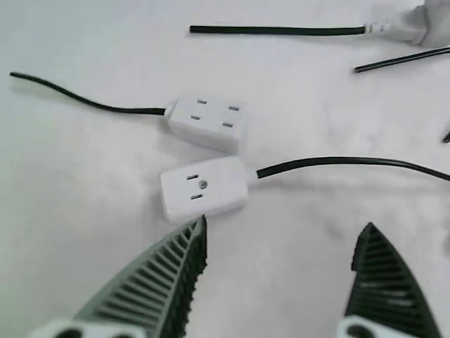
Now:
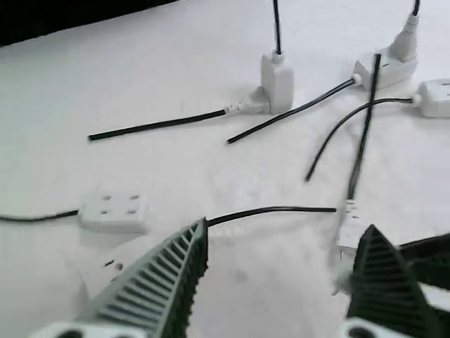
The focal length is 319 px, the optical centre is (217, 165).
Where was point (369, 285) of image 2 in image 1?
on the gripper
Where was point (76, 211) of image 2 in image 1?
[164, 110]
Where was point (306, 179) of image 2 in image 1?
[445, 140]
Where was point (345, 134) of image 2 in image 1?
out of view
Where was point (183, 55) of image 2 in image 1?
out of view
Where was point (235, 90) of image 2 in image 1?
[379, 7]
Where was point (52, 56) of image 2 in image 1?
out of view
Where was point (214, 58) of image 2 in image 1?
out of view
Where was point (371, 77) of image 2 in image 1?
out of view
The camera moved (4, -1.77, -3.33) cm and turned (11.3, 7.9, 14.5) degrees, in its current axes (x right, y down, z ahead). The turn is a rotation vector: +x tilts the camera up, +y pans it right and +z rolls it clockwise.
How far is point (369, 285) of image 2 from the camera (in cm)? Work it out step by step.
Same point in image 1: it moves with the camera, so can't triangulate
Estimated depth ≈ 9.1 cm
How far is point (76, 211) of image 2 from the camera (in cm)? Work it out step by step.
Same point in image 1: (164, 110)
Lens distortion: small
With the camera's turn undone = (164, 110) rotated by (-11.3, -7.9, -14.5) degrees = (114, 193)
Disparity in x = 114 − 76 = 38 px
Pixels from centre = 114 − 217 = -103 px
Depth = (focal length × move right − pixels from centre × move ahead) ÷ disparity = (319 × 4 − (-103) × (-3.33)) ÷ 38 = (1276 − 342.99) ÷ 38 = 933.01 ÷ 38 = 24.6 cm
